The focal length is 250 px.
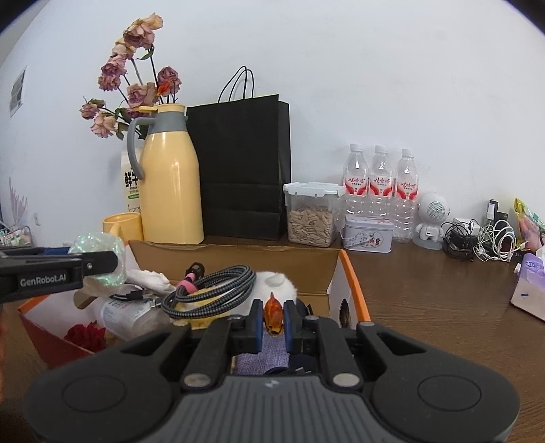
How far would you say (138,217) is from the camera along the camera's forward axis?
0.502m

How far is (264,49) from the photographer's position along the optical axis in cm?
53.1

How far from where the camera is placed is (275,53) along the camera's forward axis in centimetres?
52.9

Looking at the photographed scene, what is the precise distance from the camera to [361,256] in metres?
0.488

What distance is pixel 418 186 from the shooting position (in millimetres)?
550

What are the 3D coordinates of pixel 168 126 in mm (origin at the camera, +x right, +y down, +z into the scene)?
(-214, -244, 445)

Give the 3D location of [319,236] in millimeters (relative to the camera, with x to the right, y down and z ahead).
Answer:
(97, -20, 526)

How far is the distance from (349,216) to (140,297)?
1.450 feet

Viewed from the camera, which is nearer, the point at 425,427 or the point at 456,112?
the point at 425,427

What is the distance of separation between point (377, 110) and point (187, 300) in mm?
593

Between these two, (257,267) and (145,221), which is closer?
(257,267)

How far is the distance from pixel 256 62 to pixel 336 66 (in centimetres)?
21.4

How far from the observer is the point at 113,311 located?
0.223 m

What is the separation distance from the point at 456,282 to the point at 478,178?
34.6 cm

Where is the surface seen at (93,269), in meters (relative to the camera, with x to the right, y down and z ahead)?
(-0.124, 0.016, 0.143)

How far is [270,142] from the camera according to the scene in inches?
20.06

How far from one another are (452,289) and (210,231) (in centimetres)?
54.1

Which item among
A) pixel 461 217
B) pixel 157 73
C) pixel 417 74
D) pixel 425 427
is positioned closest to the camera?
pixel 425 427

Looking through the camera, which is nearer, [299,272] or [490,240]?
[299,272]

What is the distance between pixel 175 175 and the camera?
465 millimetres

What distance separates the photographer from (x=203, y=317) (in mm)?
184

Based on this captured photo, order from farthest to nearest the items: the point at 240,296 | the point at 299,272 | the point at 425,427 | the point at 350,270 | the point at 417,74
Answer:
the point at 417,74 > the point at 299,272 > the point at 350,270 > the point at 240,296 > the point at 425,427

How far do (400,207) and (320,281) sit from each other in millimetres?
332
